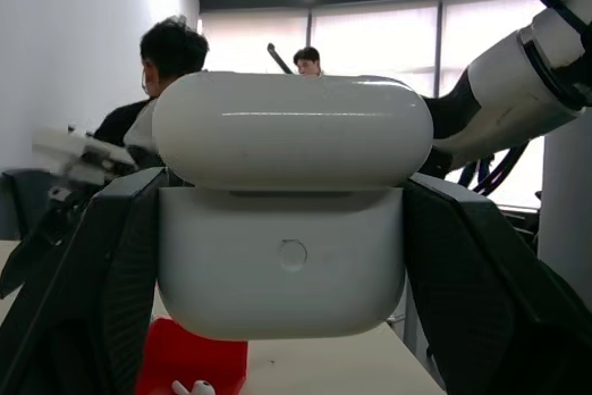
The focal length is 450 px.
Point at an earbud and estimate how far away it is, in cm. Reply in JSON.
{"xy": [202, 393], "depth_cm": 33.0}
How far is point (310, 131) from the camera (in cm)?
7.8
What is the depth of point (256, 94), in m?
0.080
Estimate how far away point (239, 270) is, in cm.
8.6
